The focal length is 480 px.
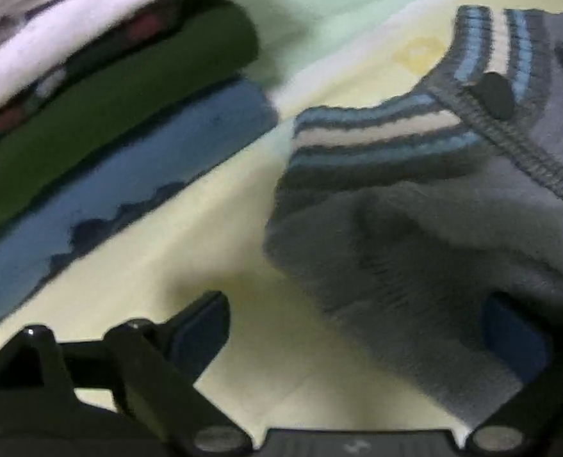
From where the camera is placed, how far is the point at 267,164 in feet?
0.742

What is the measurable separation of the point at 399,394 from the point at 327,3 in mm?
246

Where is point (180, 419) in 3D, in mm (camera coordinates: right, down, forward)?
(-17, 31, 73)

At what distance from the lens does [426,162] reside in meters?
0.188

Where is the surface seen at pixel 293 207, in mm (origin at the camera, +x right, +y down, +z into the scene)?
(5, -8, 194)

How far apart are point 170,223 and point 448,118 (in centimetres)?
13.6

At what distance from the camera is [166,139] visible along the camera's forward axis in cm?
20.1

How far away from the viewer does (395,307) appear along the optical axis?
162 mm

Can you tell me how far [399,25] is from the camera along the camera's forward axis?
26.0cm

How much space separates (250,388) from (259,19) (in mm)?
236

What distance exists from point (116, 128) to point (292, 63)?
12.6cm

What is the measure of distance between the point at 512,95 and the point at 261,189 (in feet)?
0.409

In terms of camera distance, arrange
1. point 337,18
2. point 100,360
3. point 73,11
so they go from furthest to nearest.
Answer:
point 337,18 > point 73,11 > point 100,360

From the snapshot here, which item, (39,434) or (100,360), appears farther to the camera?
(100,360)

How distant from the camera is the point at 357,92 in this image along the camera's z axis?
0.238m

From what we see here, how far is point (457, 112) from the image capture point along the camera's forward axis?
0.196 m

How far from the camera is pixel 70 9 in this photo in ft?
0.436

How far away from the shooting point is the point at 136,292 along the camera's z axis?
20.7cm

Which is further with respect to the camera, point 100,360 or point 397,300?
point 397,300

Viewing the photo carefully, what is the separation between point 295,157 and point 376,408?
4.35 inches

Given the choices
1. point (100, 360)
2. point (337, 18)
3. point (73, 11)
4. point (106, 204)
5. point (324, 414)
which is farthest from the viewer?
point (337, 18)

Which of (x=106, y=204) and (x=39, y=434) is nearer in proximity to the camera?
(x=39, y=434)

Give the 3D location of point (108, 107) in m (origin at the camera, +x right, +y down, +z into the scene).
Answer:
(-0.066, -0.044, 0.168)
